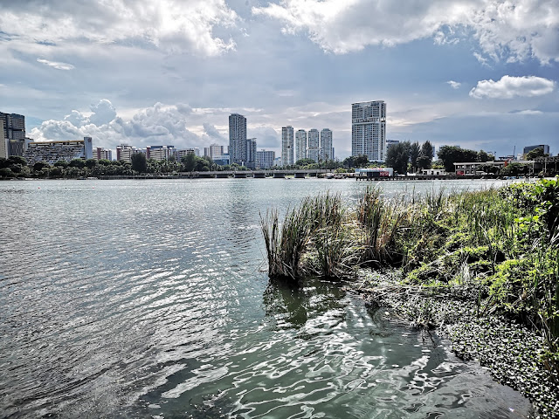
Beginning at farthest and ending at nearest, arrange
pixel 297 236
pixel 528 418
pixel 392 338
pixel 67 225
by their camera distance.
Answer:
1. pixel 67 225
2. pixel 297 236
3. pixel 392 338
4. pixel 528 418

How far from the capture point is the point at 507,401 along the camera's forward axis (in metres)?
4.44

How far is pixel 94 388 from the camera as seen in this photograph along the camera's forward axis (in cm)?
503

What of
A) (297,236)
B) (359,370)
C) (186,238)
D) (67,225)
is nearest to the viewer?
(359,370)

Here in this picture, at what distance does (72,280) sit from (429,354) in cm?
962

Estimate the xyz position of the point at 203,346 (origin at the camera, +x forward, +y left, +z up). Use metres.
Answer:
(6.27, 1.37, -2.44)

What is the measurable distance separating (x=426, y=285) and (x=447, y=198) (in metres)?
10.9

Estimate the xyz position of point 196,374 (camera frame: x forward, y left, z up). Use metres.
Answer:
(5.36, 1.26, -2.51)

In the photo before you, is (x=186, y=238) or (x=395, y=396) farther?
(x=186, y=238)

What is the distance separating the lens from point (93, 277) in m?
10.5

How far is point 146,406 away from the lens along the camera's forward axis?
461 centimetres

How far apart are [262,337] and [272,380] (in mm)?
1423

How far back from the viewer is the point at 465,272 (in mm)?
8070

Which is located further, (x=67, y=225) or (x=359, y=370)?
(x=67, y=225)

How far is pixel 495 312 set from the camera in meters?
6.69

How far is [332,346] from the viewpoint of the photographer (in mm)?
6168

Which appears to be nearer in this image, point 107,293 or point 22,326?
point 22,326

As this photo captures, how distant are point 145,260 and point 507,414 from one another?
11.2m

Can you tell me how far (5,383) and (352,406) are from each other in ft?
16.4

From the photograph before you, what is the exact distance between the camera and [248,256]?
13.2m

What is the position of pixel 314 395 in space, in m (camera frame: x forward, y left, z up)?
(4.83, -0.49, -2.57)

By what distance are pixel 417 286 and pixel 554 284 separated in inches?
112

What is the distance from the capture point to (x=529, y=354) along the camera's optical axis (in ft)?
17.1
